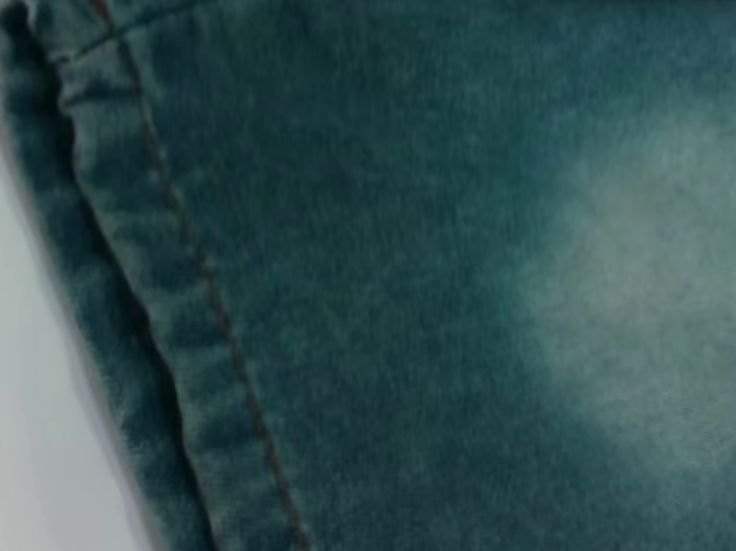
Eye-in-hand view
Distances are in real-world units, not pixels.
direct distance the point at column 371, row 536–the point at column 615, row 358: 0.074 m
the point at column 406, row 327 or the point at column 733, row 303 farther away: the point at column 733, row 303
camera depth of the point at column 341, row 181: 0.219 m
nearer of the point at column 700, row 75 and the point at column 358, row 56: the point at column 358, row 56
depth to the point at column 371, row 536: 0.203 m
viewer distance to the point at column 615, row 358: 0.250 m
